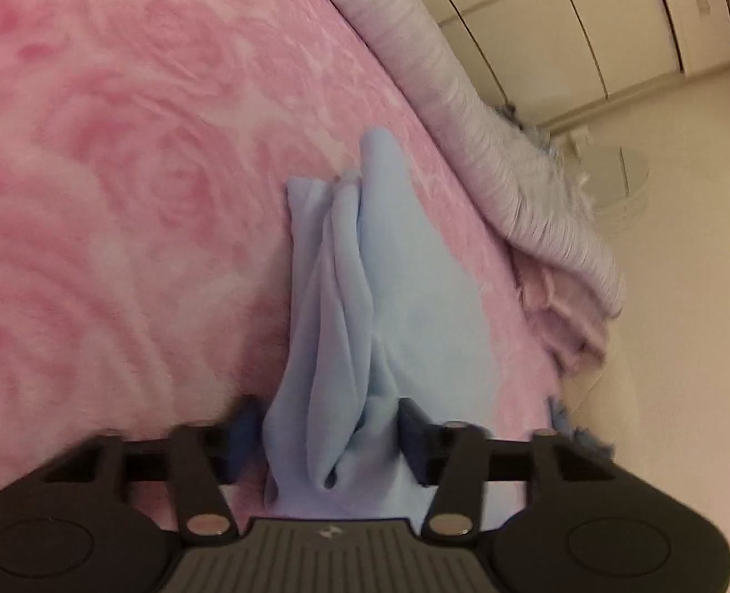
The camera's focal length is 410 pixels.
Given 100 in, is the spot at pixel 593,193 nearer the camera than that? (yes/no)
Yes.
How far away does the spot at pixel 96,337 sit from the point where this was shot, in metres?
0.106 m.
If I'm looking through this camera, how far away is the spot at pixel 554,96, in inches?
About 77.2 in from the camera.
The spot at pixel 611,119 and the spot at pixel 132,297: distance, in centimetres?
I get 269.6 cm.
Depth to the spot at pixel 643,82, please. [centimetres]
I'd say 181.3 cm.
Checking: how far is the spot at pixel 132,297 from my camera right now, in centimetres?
Depth: 12.3 cm.
